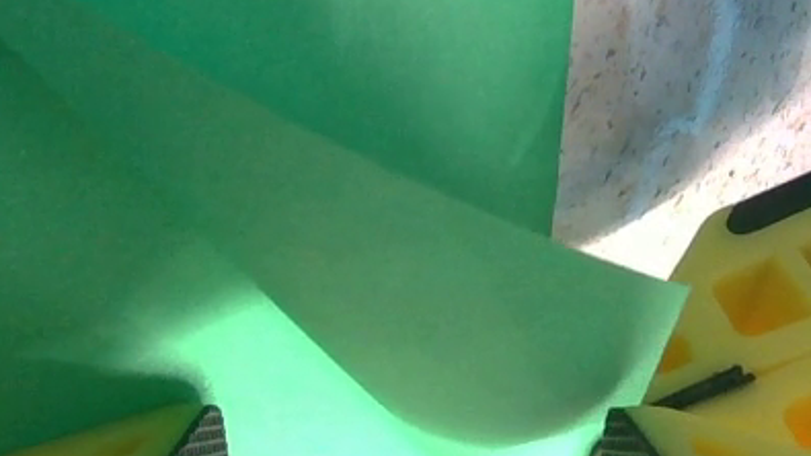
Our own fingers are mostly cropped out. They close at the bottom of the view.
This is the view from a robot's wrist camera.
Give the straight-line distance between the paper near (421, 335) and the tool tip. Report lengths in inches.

0.5 in

